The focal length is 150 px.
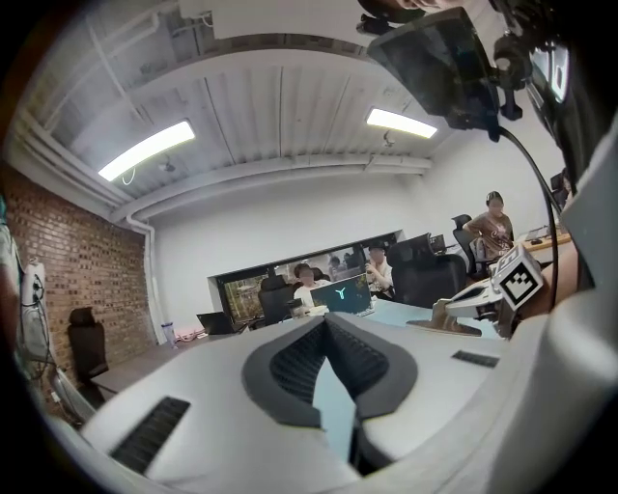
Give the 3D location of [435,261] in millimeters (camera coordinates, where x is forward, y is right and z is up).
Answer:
(577, 585, -81)

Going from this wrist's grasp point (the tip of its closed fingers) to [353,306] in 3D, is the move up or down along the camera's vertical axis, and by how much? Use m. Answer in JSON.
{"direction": "down", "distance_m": 0.319}

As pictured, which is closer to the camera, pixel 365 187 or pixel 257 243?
pixel 257 243

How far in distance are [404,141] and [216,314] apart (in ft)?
11.553

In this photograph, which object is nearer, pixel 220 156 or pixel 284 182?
pixel 220 156

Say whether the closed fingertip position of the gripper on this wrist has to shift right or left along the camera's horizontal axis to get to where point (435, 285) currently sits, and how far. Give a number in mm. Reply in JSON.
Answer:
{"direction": "right", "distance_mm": 585}

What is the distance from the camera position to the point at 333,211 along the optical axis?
7.695ft

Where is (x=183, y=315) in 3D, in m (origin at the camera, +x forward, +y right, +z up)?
(1.558, -1.848, -1.002)

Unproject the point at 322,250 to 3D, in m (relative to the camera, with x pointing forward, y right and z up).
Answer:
(2.241, 0.131, -0.083)

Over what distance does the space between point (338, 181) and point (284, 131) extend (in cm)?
124.0

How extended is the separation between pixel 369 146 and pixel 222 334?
10.561 feet

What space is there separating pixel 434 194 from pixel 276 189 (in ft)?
9.743

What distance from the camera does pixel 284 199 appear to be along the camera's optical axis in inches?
87.21

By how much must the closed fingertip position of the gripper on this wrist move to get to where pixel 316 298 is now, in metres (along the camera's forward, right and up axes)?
(0.704, 0.008, -0.258)

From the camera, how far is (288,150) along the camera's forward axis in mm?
1917

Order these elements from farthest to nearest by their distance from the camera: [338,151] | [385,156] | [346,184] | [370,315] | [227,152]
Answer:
[346,184] → [338,151] → [385,156] → [227,152] → [370,315]

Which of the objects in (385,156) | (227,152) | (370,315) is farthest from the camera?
(385,156)

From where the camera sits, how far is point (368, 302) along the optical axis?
0.837 meters

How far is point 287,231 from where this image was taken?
2.152m

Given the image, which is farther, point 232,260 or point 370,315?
point 232,260

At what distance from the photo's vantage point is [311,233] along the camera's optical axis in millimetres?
2222

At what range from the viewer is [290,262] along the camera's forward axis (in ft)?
7.415

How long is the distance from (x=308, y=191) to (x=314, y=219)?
0.491 meters

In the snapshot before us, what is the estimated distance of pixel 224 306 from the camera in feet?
6.366

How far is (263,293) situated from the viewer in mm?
1703

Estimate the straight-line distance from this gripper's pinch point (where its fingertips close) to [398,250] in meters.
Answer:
0.837

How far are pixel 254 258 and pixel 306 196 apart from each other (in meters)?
1.258
